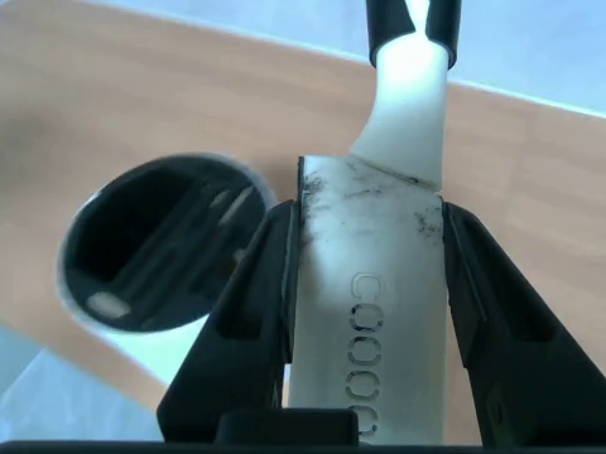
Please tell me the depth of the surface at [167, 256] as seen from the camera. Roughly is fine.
28 cm
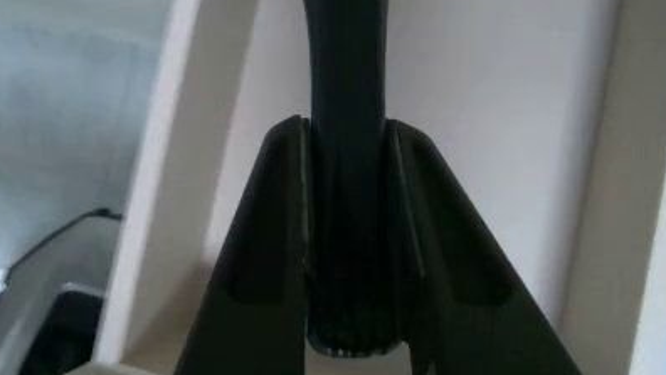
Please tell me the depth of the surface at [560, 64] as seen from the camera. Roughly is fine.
50 cm
